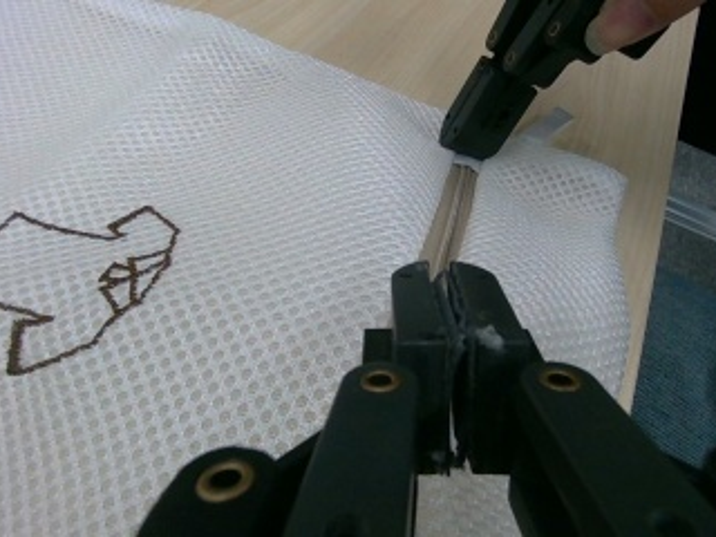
What is the distance between the spot at pixel x=202, y=182 and the brown outline drawing located at x=59, y=278, measured point to point (cm)? No need to be exact. 6 centimetres.
From the camera, how far is the brown outline drawing located at x=59, y=278 (cm)? No need to be exact. 17 centimetres.
Depth ordering question: the spot at pixel x=692, y=247 in front of the spot at pixel x=202, y=182 relative to the camera? (Y/N) N.
I want the one farther from the camera, the spot at pixel x=596, y=48 or the spot at pixel x=688, y=173. The spot at pixel x=688, y=173.
Which of these is closer to the viewer: the spot at pixel x=464, y=352 or the spot at pixel x=325, y=397? The spot at pixel x=464, y=352.
What's the range from the camera to the spot at pixel x=168, y=300 (cm)? No need to be exact. 16 centimetres.
How far would I have to move to get from the spot at pixel x=464, y=352 to the spot at pixel x=325, y=397 in a straight line (cm)? No need to be exact. 7 centimetres.
Please determine how far apart the spot at pixel x=596, y=48 and the spot at pixel x=168, y=300 are. Report lengths in cm. No need to be exact. 16 centimetres.
